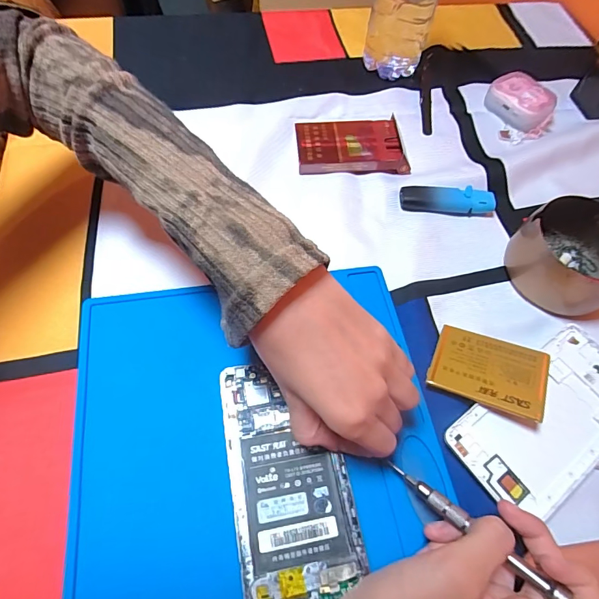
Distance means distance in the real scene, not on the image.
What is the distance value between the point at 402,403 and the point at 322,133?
27.0cm

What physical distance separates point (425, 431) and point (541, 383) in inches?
3.31

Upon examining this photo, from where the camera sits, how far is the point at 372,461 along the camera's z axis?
26.3cm

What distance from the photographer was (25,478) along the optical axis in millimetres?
247

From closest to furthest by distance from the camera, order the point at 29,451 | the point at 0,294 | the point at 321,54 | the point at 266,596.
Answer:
the point at 266,596 → the point at 29,451 → the point at 0,294 → the point at 321,54

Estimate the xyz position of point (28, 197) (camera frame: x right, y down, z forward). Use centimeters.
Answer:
(-23.1, -8.7, 35.1)

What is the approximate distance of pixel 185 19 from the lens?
49.0cm

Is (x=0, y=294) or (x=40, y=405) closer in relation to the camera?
(x=40, y=405)

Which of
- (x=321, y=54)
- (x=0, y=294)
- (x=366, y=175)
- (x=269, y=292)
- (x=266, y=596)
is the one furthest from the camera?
(x=321, y=54)

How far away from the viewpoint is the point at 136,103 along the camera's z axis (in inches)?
9.32

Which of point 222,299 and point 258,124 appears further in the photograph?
point 258,124

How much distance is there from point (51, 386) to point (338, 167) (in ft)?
0.949

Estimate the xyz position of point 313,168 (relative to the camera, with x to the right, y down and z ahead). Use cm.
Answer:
(1.3, -12.1, 37.8)

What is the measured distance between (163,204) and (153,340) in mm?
118

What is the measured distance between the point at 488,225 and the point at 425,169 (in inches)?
3.14

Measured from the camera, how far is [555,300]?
32.0 centimetres

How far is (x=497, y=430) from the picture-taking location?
27.2cm

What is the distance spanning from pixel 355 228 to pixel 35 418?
274 mm

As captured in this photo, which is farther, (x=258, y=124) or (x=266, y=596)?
(x=258, y=124)

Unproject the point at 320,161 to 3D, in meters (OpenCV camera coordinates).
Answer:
(0.019, -0.126, 0.375)

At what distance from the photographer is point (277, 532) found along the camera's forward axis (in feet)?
0.780

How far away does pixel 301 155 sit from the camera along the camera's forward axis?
0.380 meters

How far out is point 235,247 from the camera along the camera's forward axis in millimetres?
199
